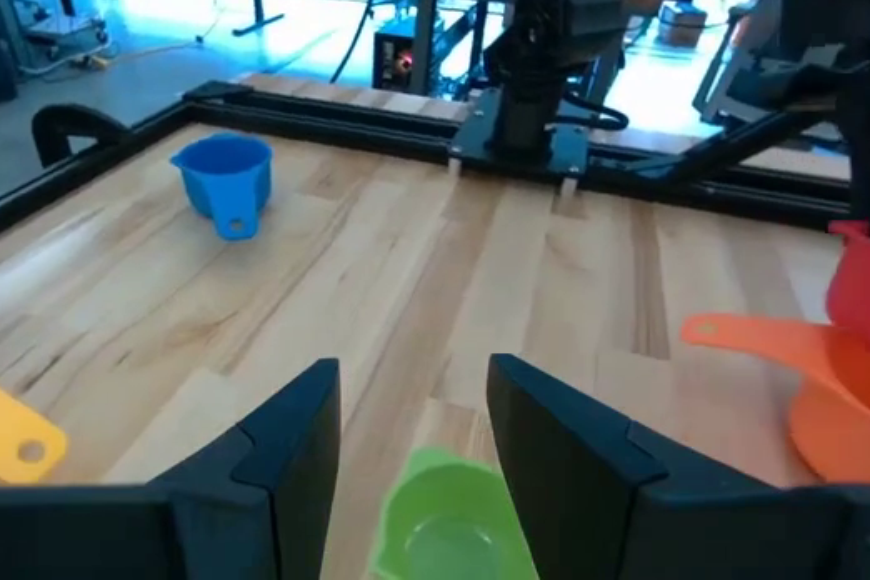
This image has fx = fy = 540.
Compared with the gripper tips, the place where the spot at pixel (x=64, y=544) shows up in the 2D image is lower.
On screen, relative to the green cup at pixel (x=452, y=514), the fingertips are higher.
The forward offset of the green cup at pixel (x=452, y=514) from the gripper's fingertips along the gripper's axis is 9 cm.
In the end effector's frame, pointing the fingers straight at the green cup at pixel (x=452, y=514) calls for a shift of 3 cm right and 12 cm down.
